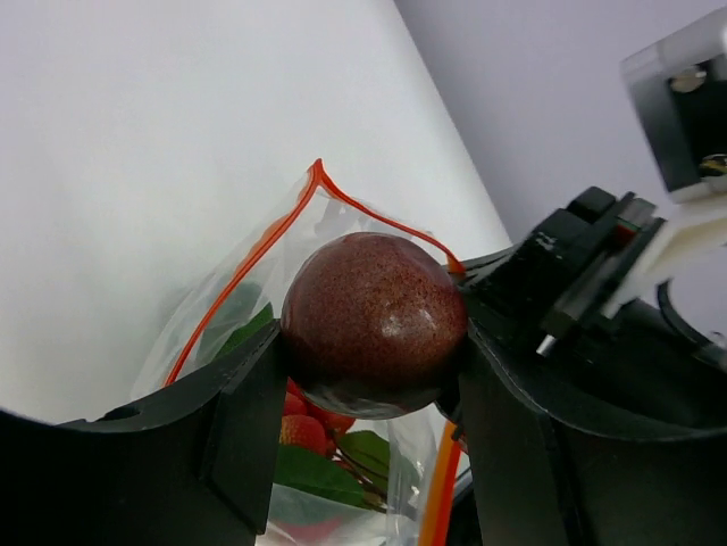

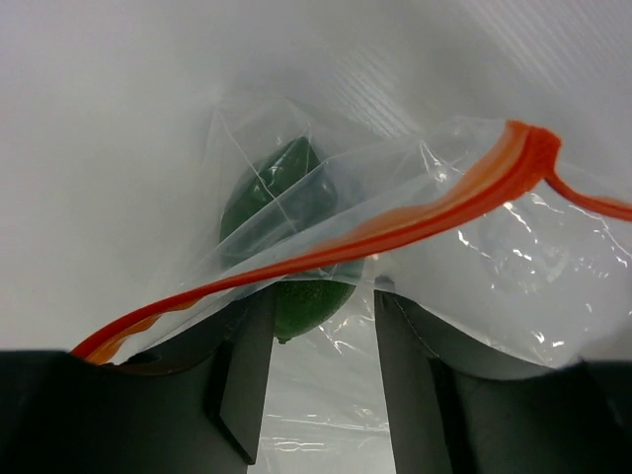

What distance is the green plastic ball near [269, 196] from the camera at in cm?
17.8

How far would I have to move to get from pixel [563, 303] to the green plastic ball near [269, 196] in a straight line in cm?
18.3

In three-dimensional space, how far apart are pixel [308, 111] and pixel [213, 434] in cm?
16.4

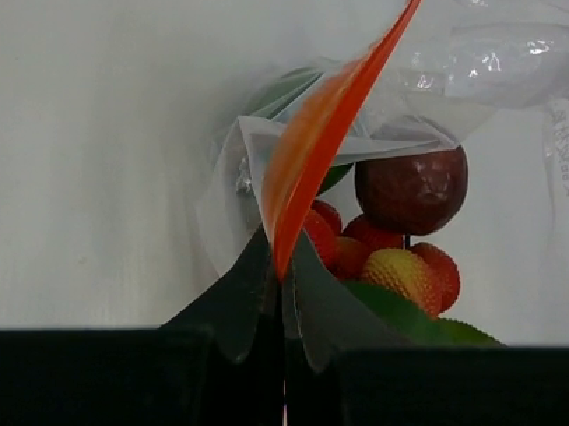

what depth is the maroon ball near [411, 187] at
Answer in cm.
25.8

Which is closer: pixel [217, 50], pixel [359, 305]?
pixel [359, 305]

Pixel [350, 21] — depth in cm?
38.8

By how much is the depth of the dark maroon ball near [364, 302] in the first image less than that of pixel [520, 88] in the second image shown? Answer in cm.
8.8

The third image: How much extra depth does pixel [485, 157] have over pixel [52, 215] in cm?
21.6

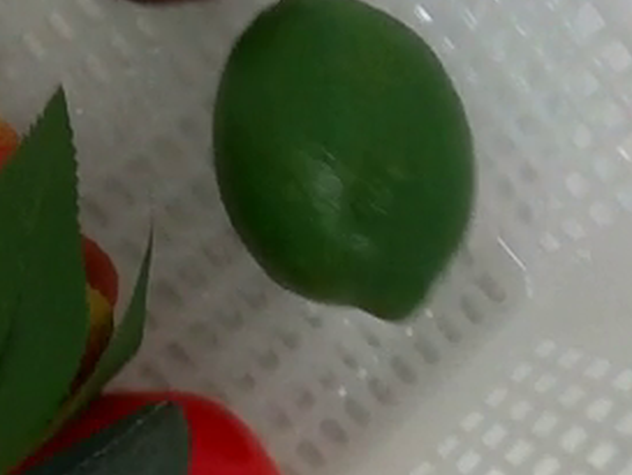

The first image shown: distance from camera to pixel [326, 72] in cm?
53.7

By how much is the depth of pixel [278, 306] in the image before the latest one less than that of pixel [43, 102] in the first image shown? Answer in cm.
24.9

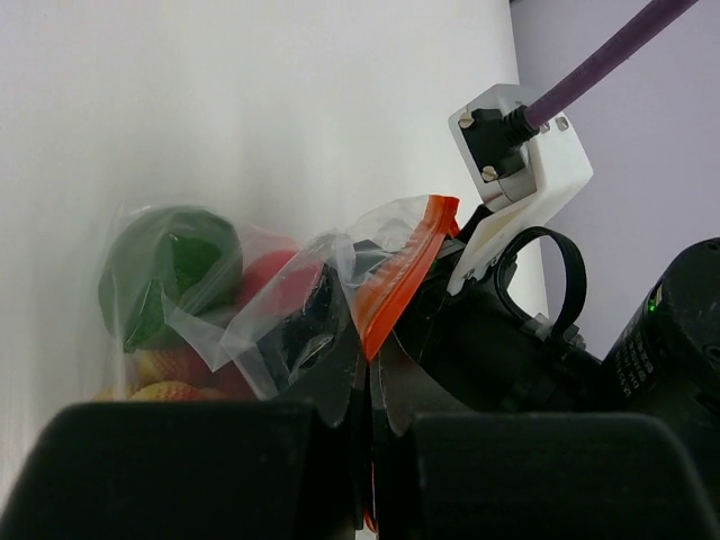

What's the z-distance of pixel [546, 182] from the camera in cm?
14.4

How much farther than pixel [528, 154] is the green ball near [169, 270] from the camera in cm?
11.9

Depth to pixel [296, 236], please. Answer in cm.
34.1

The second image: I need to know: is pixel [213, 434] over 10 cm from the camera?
Nope.

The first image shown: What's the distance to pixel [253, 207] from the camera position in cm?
41.5

